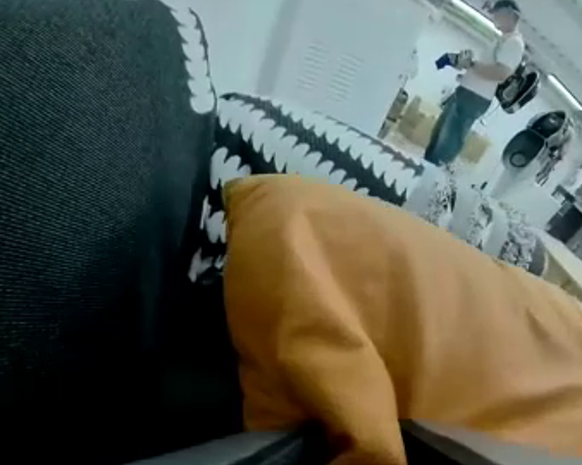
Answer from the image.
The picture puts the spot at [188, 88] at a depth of 0.259 m.
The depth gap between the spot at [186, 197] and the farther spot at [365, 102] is 0.353 m.
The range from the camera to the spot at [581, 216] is 1.896 m.
